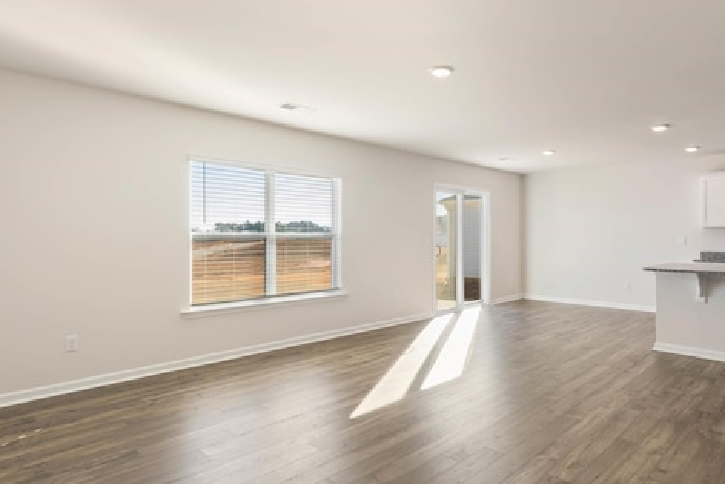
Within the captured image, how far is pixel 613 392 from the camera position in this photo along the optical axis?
3.58 meters

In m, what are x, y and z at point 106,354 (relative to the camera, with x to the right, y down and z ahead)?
(-2.17, 0.96, 4.25)

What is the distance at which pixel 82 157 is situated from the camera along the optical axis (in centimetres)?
410

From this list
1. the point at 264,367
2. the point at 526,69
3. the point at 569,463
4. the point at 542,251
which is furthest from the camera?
the point at 542,251

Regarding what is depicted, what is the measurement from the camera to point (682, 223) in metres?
6.81

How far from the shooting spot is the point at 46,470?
9.09ft

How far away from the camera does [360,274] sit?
6.09 metres

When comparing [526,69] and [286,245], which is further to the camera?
[286,245]

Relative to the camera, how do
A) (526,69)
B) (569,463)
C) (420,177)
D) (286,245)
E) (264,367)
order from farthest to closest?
(420,177), (286,245), (264,367), (526,69), (569,463)

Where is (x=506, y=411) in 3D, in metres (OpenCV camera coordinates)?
(1.06, 1.24, 3.30)

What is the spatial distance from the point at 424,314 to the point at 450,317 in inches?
17.8

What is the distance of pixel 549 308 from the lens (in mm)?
7695

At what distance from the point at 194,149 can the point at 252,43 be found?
192 cm

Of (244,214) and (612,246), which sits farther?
(612,246)

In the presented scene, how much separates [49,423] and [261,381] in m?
1.46

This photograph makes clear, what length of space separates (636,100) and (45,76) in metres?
4.99

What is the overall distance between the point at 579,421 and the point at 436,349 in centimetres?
218

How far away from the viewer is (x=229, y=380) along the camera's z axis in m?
4.25

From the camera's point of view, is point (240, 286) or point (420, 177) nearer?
point (240, 286)

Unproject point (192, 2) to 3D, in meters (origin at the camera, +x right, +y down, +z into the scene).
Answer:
(-0.90, -1.29, 2.57)

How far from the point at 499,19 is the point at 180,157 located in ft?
10.8

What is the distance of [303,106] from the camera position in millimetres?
4492

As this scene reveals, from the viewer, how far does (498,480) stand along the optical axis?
238 centimetres
